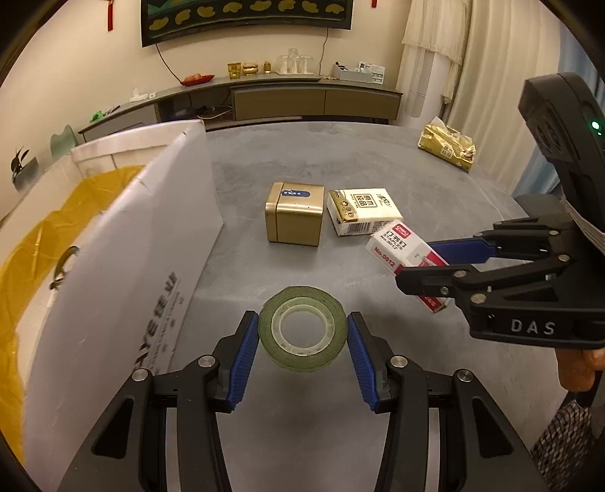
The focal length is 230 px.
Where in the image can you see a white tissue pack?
[363,209]

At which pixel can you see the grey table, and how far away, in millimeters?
(378, 170), 344 millimeters

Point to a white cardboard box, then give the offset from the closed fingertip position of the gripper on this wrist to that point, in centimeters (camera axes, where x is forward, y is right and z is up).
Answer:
[125,242], offset (-3.6, -9.2, 4.2)

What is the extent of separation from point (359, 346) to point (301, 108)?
1.525 meters

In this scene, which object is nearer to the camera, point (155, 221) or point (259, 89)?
point (155, 221)

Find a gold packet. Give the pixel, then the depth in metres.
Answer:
(446,147), 0.388 metres

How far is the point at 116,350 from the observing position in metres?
0.086

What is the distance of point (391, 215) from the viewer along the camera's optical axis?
236 millimetres

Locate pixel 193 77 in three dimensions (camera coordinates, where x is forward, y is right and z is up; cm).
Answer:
(106.6, -72.2, 118.7)

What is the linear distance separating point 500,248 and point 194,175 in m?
0.236

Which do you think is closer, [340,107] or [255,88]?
[255,88]

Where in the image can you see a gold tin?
(295, 217)

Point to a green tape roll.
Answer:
[303, 332]

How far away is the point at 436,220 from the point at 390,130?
1.137ft

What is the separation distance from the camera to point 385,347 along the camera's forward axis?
89 millimetres

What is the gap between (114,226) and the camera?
85mm

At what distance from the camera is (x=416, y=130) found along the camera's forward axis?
52.9cm

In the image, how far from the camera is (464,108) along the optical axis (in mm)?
1199

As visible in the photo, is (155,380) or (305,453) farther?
(305,453)

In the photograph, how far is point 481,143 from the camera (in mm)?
1212

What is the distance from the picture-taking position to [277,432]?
127 millimetres

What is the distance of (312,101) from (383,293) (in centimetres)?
145.0

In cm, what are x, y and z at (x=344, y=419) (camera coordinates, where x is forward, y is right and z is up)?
(13.4, 3.0, -11.6)
